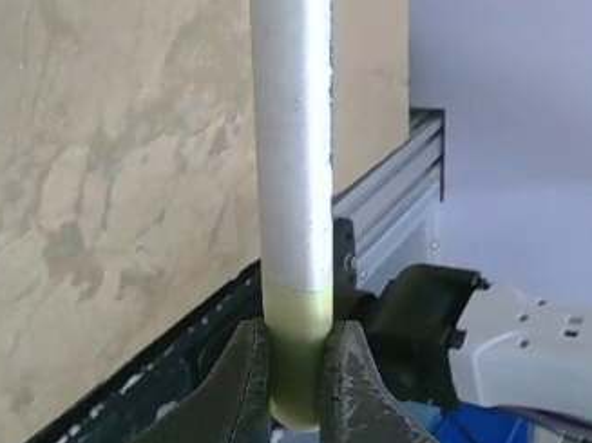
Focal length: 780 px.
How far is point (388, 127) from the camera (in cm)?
68.8
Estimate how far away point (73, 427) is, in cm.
40.8
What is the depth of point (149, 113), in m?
0.42
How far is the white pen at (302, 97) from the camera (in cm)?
12.3
